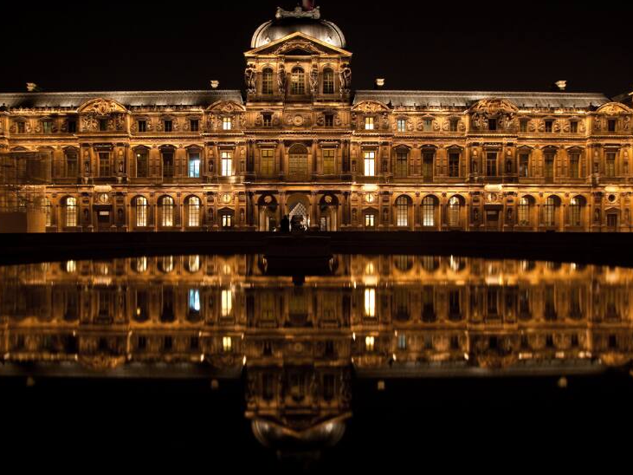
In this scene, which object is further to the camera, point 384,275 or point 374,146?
point 374,146

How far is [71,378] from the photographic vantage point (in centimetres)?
532

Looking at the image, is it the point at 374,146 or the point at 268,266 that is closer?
the point at 268,266

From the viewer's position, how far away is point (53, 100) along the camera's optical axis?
49.8 m

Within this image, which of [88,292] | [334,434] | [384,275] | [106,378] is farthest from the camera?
[384,275]

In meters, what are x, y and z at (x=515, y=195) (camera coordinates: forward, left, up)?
(48.94, -18.38, 3.89)

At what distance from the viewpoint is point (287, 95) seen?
45857 mm

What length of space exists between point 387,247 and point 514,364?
2903 cm

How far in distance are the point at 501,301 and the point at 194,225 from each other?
134 ft

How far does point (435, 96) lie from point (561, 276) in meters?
38.1

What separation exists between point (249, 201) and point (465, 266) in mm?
29534

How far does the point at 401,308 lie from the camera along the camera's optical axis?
9.62m

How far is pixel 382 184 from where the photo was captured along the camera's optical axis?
156ft

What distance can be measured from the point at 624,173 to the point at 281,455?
54.7 metres

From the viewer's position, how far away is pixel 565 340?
714 cm

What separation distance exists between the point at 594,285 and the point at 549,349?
24.2ft

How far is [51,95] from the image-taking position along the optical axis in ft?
164

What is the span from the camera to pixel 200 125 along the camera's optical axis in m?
47.5

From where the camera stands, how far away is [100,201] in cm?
4783

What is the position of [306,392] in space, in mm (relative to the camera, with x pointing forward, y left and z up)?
(4888, 98, -1434)

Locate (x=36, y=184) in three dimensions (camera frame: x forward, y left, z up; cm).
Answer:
(4567, 2477, 471)

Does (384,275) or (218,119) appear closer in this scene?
(384,275)

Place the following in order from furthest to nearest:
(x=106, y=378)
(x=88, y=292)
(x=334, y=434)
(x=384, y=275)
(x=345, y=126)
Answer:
(x=345, y=126), (x=384, y=275), (x=88, y=292), (x=106, y=378), (x=334, y=434)
